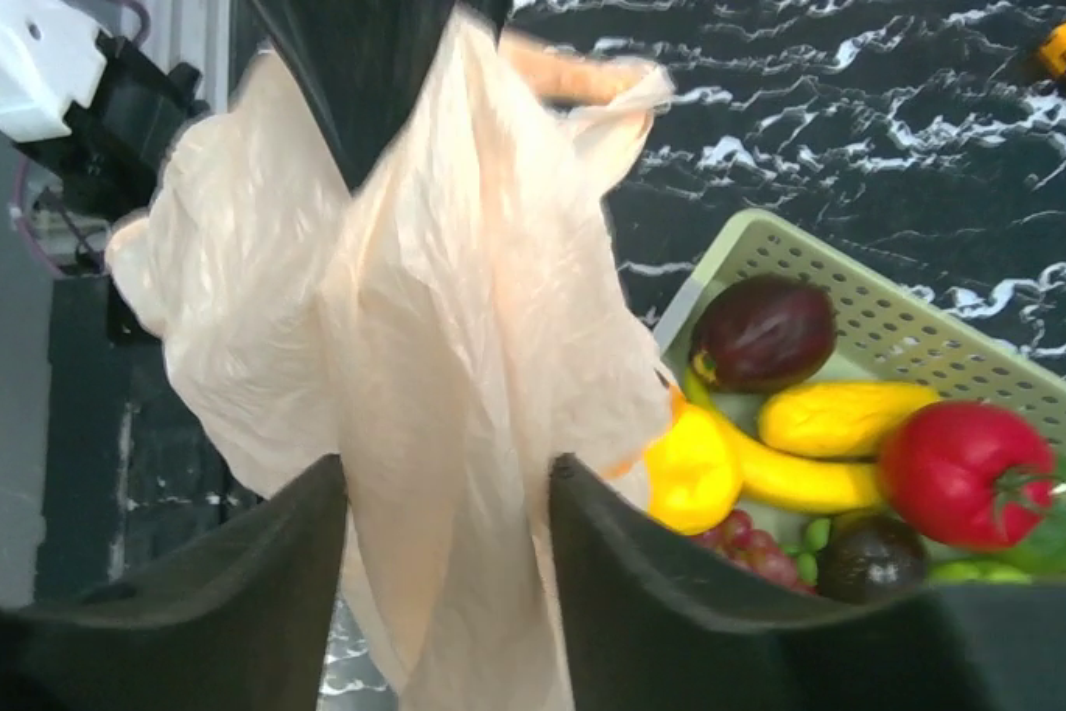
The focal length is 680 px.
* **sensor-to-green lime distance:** 14.8in.
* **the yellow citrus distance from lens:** 13.7in.
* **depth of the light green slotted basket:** 16.3in.
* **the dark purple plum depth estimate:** 15.7in.
